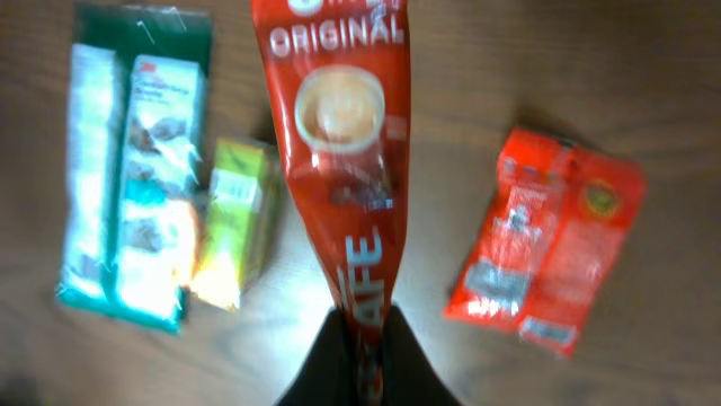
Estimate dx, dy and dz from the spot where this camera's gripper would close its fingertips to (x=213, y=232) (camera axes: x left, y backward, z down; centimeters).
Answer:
(11.2, -19.0, -1.0)

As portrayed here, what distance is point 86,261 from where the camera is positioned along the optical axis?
14.27 inches

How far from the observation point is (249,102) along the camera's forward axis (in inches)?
12.84

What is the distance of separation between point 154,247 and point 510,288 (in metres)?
0.320

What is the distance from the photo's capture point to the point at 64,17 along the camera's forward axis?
34.4 centimetres

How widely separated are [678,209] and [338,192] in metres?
0.328

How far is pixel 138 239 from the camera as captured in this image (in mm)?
348

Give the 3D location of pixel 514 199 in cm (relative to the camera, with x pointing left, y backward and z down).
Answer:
(-11.5, -26.7, -0.2)

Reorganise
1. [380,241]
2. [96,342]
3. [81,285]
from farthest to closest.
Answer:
[96,342], [81,285], [380,241]

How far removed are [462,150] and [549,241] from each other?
0.317 ft

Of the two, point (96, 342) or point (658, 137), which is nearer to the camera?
point (658, 137)

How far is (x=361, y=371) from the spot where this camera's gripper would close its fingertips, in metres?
0.015

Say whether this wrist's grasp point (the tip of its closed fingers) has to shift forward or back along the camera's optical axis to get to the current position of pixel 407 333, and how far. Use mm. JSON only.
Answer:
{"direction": "back", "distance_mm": 19}

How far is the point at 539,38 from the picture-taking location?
0.281 m

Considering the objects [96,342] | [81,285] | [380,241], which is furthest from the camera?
[96,342]

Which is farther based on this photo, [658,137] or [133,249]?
[133,249]

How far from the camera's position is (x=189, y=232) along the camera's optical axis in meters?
0.300

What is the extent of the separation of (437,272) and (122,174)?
305 mm

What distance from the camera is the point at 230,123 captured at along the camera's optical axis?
1.090 ft

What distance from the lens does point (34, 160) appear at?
1.225 ft

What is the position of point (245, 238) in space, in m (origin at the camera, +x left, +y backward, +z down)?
(0.088, -0.287, 0.029)

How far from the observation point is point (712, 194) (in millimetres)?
277

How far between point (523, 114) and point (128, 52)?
35.0 cm

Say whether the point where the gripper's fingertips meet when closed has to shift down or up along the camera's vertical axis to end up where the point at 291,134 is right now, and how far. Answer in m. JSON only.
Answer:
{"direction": "up", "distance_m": 0.048}

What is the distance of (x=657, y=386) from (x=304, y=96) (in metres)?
0.392

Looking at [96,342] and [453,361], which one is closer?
[453,361]

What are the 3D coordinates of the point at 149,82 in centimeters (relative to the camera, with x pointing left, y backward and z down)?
(18.8, -32.8, -10.7)
